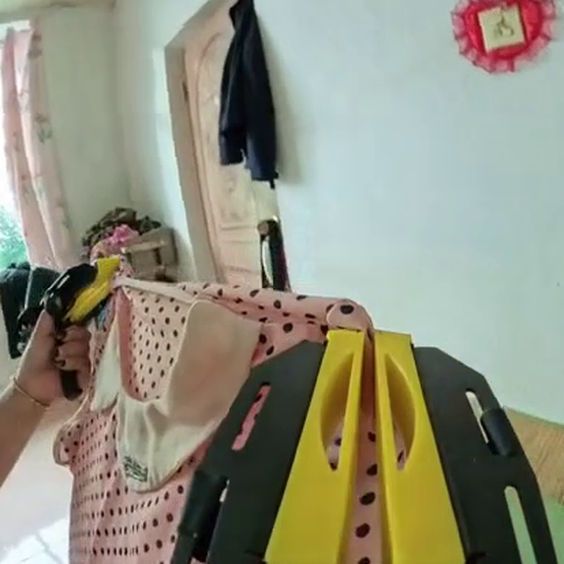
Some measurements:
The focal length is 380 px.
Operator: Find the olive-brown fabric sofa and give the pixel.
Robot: This photo doesn't show any olive-brown fabric sofa.
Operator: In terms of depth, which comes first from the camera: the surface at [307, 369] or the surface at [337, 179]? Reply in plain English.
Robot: Looking at the surface at [307, 369] and the surface at [337, 179], the camera sits closer to the surface at [307, 369].
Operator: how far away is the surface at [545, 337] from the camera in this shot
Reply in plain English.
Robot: Measured from the camera, the surface at [545, 337] is 0.795 meters away.
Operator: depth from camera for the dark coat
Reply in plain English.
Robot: The camera sees the dark coat at a depth of 1.431 meters.
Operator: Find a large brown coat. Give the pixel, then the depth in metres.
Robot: I don't see a large brown coat.
